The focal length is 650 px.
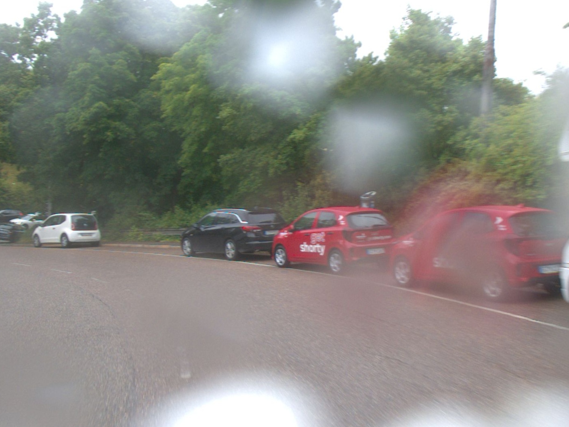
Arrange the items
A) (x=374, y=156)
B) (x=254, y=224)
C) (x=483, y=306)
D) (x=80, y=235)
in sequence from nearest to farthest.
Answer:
(x=483, y=306) < (x=254, y=224) < (x=374, y=156) < (x=80, y=235)

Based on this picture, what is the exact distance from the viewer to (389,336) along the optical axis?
26.4ft

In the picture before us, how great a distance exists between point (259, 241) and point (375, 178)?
4.84 meters

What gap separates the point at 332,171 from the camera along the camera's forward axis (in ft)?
76.8

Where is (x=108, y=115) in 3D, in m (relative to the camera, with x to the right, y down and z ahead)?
(-8.10, -4.30, 30.36)

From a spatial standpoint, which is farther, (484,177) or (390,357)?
(484,177)

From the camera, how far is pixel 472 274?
10845 millimetres

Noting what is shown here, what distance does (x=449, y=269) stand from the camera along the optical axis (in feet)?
37.2

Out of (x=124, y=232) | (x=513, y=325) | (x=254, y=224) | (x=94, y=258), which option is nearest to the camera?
(x=513, y=325)

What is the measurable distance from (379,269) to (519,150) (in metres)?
4.03

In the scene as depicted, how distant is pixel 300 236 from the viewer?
16.2 metres

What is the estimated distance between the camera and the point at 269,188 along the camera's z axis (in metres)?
25.5

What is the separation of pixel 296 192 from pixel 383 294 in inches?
643

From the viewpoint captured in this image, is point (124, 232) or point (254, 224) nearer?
point (254, 224)

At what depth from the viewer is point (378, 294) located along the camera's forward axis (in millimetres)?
11437

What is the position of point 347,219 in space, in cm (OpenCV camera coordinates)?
(145, 12, 1485)

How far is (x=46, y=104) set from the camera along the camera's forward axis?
35663 millimetres

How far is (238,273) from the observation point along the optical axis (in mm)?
15941

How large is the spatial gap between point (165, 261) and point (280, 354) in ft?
42.0

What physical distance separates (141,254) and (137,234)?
8988mm

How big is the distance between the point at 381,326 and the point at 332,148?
1577cm

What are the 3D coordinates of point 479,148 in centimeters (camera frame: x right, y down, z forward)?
(459, -144, 1517)

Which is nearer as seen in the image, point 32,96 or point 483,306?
point 483,306
